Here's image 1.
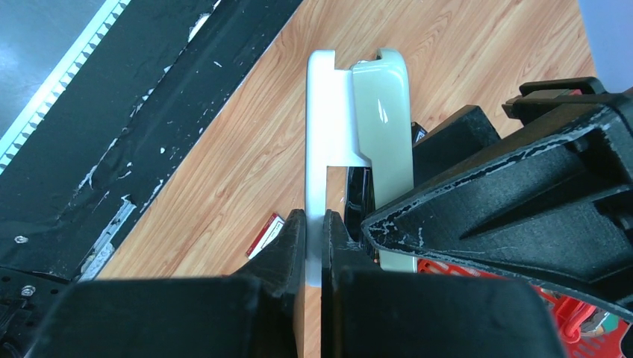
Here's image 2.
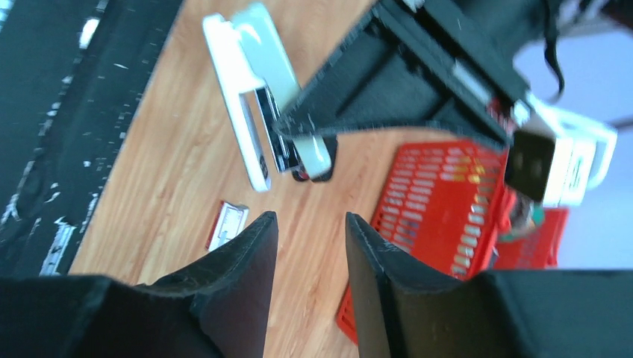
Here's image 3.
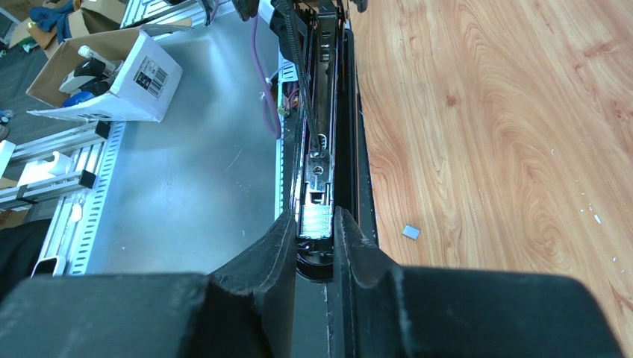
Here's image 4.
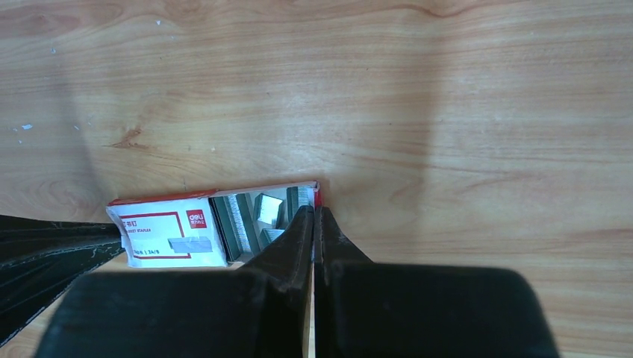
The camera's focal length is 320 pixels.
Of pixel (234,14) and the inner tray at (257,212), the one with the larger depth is the inner tray at (257,212).
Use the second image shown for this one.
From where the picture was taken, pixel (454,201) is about 0.507 m away.
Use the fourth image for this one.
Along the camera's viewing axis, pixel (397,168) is 0.137 m out.
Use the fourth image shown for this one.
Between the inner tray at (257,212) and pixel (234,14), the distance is 0.089 m.
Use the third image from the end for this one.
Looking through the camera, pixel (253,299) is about 0.089 m away.
